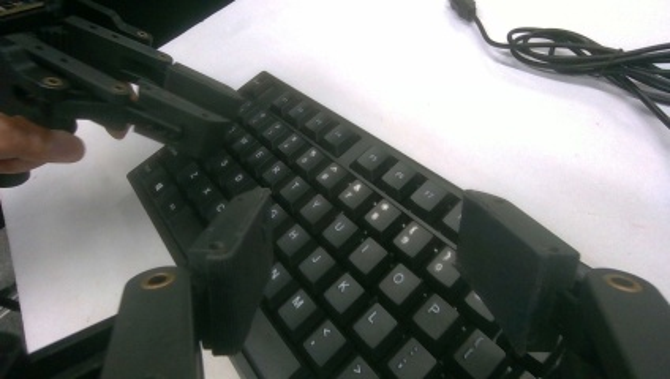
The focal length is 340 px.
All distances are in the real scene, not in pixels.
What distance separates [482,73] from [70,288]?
0.991ft

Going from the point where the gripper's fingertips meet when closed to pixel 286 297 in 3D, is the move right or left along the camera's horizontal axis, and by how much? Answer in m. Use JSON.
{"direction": "left", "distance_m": 0.030}

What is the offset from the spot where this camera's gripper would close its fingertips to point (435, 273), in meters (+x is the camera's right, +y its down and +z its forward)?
(0.032, 0.028, 0.028)

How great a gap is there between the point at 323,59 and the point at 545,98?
171 mm

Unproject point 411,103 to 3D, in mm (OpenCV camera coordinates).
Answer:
(53, -59, 234)

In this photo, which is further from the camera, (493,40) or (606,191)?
(493,40)

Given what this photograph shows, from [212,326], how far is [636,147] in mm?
214

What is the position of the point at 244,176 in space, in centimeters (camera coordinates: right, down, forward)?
(-5.3, -0.8, 20.3)

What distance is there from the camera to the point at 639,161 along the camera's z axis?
170 millimetres

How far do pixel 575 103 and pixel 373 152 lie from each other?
126 millimetres

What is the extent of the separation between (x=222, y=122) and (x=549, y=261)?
15.1cm

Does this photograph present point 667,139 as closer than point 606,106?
Yes

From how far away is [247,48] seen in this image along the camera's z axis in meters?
0.335

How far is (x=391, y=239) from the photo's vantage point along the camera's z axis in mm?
157

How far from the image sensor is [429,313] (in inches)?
5.20

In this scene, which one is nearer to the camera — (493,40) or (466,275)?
(466,275)

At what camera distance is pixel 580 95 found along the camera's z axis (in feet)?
0.666

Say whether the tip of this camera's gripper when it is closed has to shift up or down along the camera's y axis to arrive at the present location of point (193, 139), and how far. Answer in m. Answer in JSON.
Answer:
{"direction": "up", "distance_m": 0.031}

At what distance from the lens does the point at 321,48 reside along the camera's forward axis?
0.992 feet

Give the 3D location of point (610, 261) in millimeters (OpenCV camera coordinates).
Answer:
(119, 31, 147)

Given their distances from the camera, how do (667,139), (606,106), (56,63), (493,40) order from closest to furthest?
1. (56,63)
2. (667,139)
3. (606,106)
4. (493,40)

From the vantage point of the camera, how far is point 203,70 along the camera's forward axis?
0.330 meters

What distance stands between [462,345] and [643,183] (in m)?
0.124

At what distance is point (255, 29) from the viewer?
1.162ft

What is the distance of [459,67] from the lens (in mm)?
245

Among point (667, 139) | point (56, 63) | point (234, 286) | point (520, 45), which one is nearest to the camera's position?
point (234, 286)

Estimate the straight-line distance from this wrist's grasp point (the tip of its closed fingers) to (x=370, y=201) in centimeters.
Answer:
5.9
